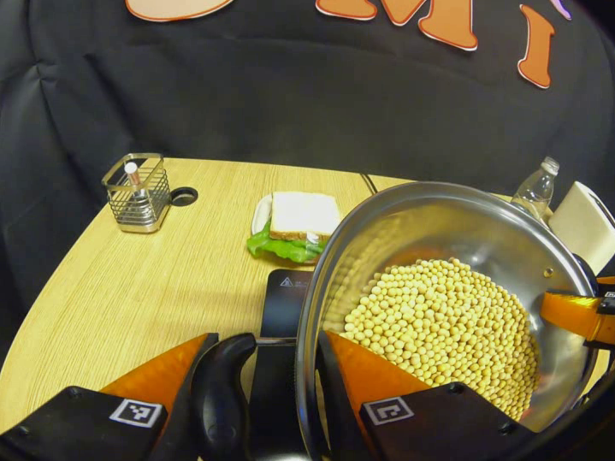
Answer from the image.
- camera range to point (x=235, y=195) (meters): 0.502
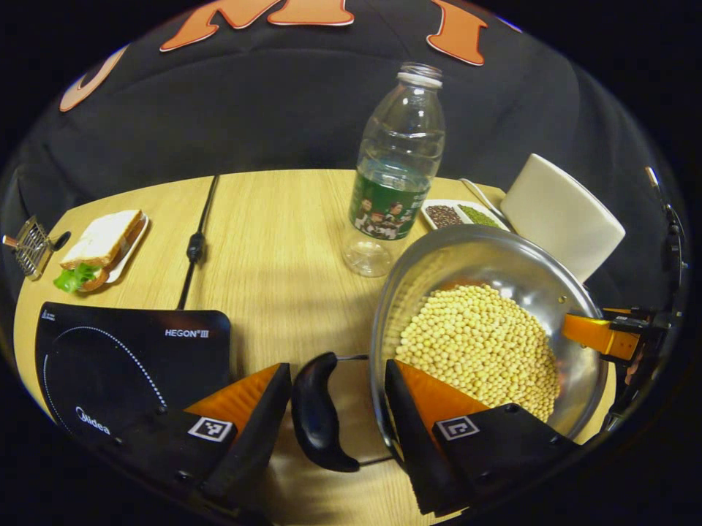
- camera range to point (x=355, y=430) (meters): 0.136
